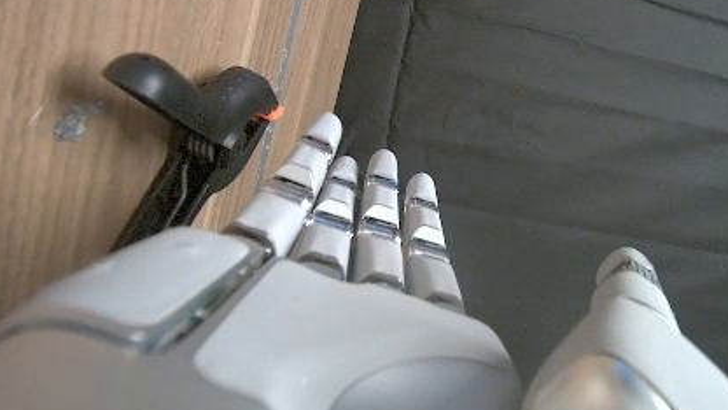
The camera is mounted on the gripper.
**Point (438, 142) is how far from the camera in cm? Answer in a sentence.**
Point (438, 142) sits 62.2 centimetres from the camera.

**what depth is point (602, 104) at
Answer in cm. Answer in a sentence.**
Point (602, 104) has a depth from the camera of 58.2 centimetres.

**Could you figure out which of point (95, 242) and point (254, 95) is farther away? Answer in a sentence.**
Comparing point (95, 242) with point (254, 95), the object at greater depth is point (254, 95).

**Compute the depth of point (466, 167) in camera coordinates. Answer in cm. Answer in a sentence.**
From the lens, point (466, 167) is about 62.3 centimetres away.

**I'd like to know the distance between point (254, 95) and point (602, 104). Answer in cm. Answer in a sentence.**
The 3D distance between point (254, 95) and point (602, 104) comes to 57.4 centimetres.

**How far apart, point to point, are point (438, 142) and point (70, 184) in cm? Answer in a sentence.**
A string stretched from point (438, 142) to point (70, 184) would measure 50.7 centimetres.

**Less than 11 centimetres from the camera: is that where point (70, 184) is?**
No.

